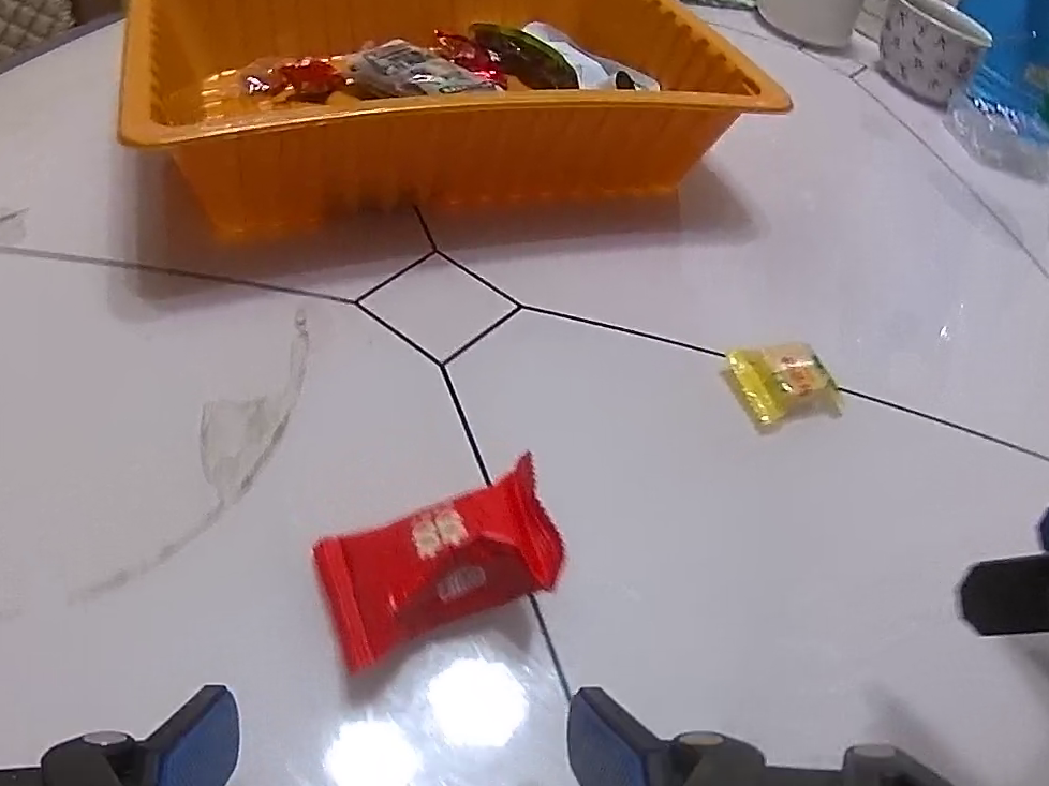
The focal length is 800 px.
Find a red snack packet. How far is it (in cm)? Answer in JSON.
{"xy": [488, 547], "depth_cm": 20.2}
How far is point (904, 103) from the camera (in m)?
0.444
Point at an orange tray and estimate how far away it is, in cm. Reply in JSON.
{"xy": [267, 174], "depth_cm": 28.4}
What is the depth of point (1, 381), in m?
0.273
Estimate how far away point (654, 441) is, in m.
0.266
